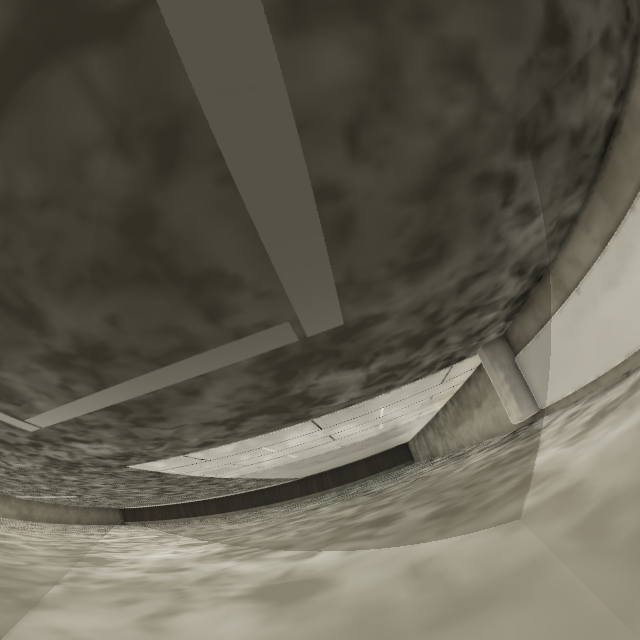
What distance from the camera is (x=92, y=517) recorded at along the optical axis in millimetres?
1137

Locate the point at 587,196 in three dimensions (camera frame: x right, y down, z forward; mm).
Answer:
(197, -91, 139)

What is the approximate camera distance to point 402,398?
1.383ft

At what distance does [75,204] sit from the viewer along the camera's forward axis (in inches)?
2.69

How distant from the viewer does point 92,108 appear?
0.158ft

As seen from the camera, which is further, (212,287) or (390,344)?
(390,344)

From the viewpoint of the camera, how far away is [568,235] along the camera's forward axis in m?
0.175

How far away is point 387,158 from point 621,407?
15.1 cm

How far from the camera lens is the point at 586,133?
9.3cm

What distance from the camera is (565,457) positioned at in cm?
7.9

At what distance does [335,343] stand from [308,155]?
13.6 centimetres

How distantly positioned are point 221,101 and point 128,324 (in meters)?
0.109

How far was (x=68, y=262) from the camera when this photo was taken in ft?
0.274

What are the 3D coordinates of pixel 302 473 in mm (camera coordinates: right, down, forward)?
(-73, 638, 1111)

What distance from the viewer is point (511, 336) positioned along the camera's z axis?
0.312 metres

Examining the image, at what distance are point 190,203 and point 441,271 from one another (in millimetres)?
142

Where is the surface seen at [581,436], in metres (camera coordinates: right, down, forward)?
(0.119, 0.053, 0.089)

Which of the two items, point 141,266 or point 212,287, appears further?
point 212,287

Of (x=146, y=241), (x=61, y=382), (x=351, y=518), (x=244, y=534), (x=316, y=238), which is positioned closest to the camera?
(x=146, y=241)

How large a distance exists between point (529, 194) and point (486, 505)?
15.8 centimetres

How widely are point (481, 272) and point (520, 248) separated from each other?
37mm

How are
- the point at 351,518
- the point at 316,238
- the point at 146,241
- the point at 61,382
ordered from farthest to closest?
the point at 351,518
the point at 61,382
the point at 316,238
the point at 146,241
